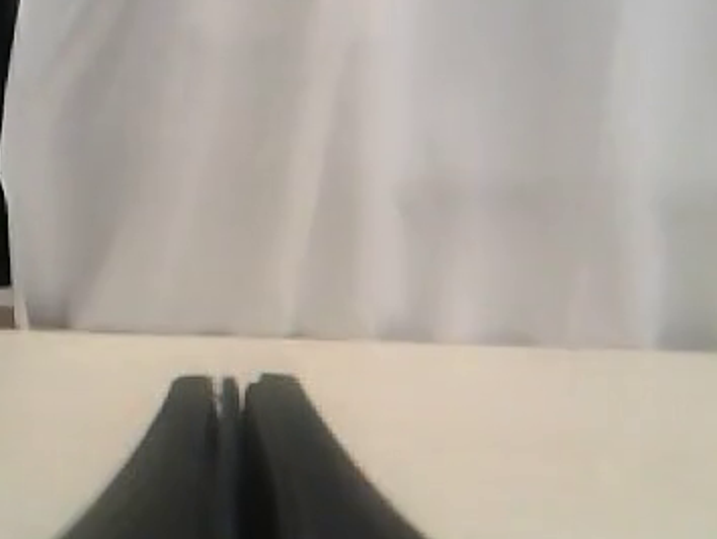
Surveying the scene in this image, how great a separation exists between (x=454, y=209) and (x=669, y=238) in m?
0.108

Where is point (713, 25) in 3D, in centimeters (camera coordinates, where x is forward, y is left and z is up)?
(47.8, -16.2, 11.3)

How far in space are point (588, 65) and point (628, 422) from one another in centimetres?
16.9

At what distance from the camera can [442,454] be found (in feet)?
1.495

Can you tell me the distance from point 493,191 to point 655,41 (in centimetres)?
10.0

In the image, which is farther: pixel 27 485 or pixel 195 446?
pixel 27 485

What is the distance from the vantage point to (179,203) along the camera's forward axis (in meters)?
0.492

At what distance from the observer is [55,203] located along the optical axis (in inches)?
18.99

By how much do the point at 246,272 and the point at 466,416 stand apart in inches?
5.11

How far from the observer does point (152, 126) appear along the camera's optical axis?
1.551 feet

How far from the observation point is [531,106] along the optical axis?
0.486 m

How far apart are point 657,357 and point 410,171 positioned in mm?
170

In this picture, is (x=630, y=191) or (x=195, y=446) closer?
(x=195, y=446)

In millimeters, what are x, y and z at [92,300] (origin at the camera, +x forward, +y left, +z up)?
(511, 139, -17)

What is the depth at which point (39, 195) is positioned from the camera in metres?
0.477

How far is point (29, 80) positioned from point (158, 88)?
6.1 centimetres

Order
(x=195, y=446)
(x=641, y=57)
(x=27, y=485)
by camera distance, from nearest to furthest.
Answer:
(x=195, y=446)
(x=27, y=485)
(x=641, y=57)

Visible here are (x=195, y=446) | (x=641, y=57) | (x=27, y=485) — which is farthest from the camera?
(x=641, y=57)

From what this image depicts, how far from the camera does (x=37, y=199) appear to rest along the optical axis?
0.478m

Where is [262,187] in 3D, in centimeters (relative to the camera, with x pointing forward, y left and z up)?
(49.0, 4.7, 4.1)

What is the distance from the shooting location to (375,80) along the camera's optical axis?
474mm

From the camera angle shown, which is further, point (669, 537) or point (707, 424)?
point (707, 424)

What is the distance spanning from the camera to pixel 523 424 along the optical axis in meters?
0.484
